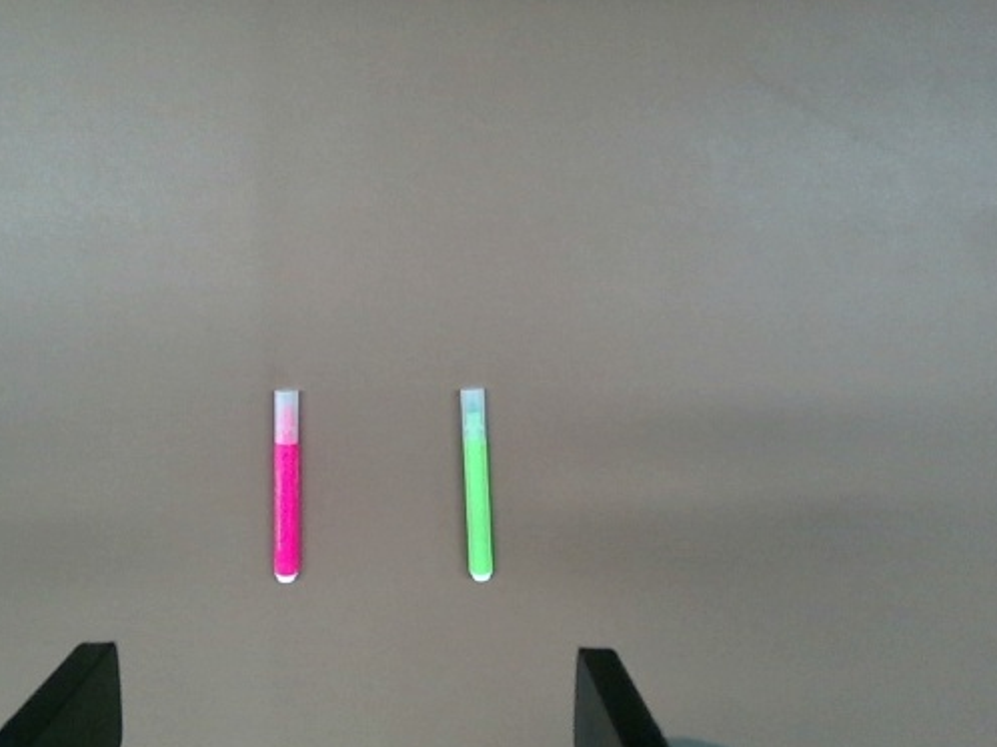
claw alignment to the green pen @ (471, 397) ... Right: 0.057 m, up: 0.011 m.
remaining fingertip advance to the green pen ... 0.357 m.
